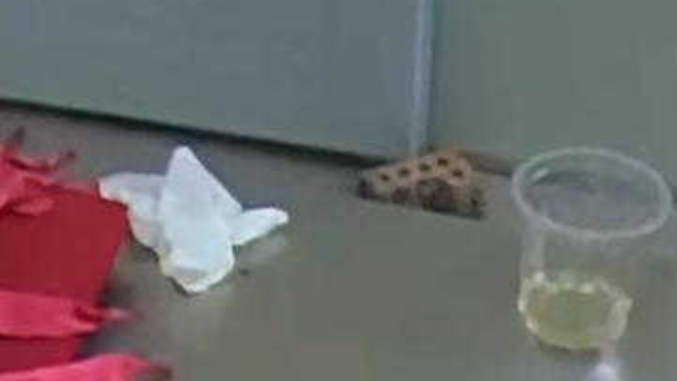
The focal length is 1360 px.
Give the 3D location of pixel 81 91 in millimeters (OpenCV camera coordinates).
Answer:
(-465, -180, 2443)

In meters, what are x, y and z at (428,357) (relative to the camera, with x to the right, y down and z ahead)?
(0.045, 0.084, 0.684)

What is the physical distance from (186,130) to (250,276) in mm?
1718

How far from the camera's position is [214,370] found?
2.136ft

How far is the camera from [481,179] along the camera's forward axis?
2.211 meters

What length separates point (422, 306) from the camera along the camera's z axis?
712 mm

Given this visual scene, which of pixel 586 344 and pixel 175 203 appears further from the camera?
pixel 175 203

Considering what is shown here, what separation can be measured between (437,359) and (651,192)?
13.5 cm

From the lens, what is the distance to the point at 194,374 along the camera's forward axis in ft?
2.116

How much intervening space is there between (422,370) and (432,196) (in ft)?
4.945

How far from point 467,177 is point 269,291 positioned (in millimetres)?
1515

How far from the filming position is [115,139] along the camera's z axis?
7.781ft

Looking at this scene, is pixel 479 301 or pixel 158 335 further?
pixel 479 301

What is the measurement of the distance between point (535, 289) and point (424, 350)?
2.49 inches

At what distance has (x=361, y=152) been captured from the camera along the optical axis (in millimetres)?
2434

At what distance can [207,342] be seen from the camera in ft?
2.171

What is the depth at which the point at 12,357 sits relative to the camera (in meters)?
0.620

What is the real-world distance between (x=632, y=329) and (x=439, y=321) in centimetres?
9.7

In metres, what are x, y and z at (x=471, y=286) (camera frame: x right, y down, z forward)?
(0.072, 0.052, 0.740)

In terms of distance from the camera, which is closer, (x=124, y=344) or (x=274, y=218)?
(x=124, y=344)

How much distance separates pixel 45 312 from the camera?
0.631 m
